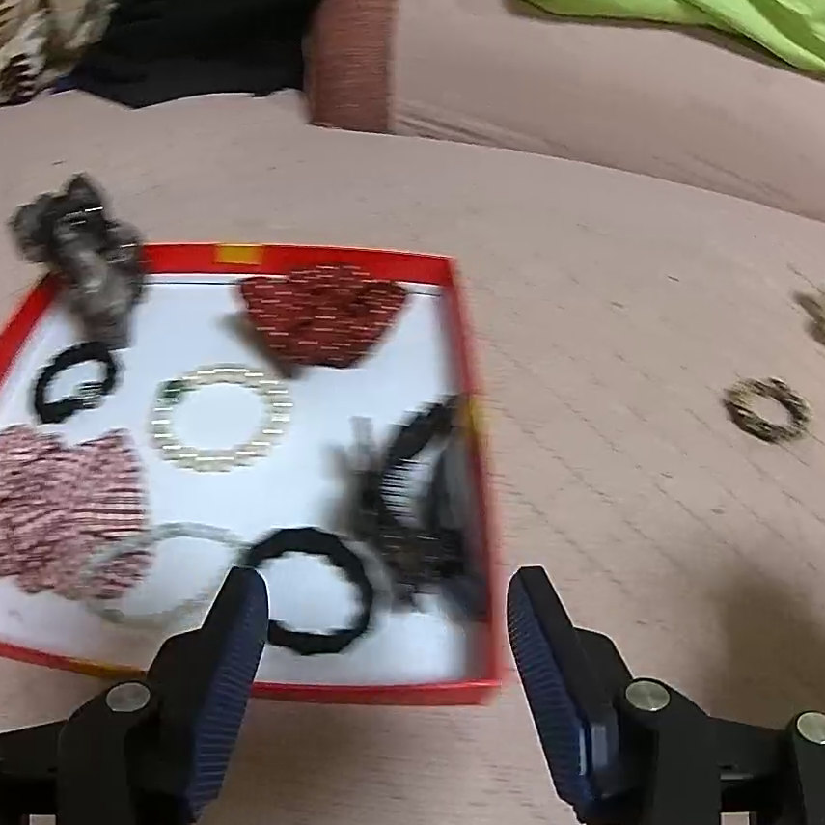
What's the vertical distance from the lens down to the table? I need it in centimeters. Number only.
22.8
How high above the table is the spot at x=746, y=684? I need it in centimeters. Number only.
0.0
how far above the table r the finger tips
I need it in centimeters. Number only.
10.7
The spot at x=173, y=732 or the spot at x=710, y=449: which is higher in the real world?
spot at x=173, y=732
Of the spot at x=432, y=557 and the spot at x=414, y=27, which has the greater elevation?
spot at x=414, y=27
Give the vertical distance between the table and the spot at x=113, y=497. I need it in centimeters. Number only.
2.6
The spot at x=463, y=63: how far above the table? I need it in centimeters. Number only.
7.6
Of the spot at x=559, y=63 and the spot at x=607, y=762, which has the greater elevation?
spot at x=607, y=762
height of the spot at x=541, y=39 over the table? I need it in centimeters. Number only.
11.7
